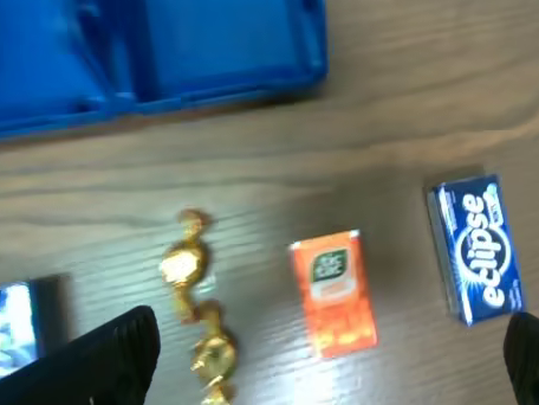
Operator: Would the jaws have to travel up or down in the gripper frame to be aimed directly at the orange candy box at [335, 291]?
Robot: down
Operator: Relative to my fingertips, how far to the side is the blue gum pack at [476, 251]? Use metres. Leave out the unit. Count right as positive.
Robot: 0.076
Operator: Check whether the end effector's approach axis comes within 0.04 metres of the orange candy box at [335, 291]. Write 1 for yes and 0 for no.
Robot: 0
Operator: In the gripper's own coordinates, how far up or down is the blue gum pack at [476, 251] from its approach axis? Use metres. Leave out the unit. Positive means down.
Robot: 0.047
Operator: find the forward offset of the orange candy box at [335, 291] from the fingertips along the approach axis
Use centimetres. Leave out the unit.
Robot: 8.9
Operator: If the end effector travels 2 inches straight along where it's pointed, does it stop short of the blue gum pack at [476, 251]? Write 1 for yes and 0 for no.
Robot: 1
